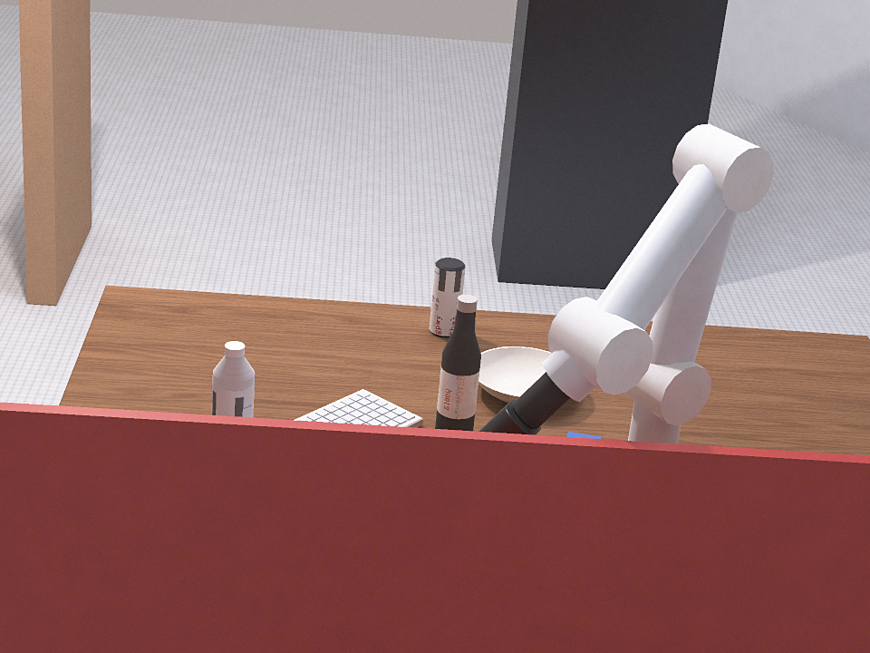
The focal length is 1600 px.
point column 184, row 130 z distance from camera ... 5.56 m
greater camera distance (the can @ column 446, row 295, point column 248, row 394) ... The can @ column 446, row 295
real distance the bottle @ column 459, row 371 to the can @ column 446, row 295 ... 0.37 m
3D distance between point column 584, row 321 and point column 346, row 137 ... 3.68 m
distance from camera to the bottle @ column 459, row 371 ... 2.43 m
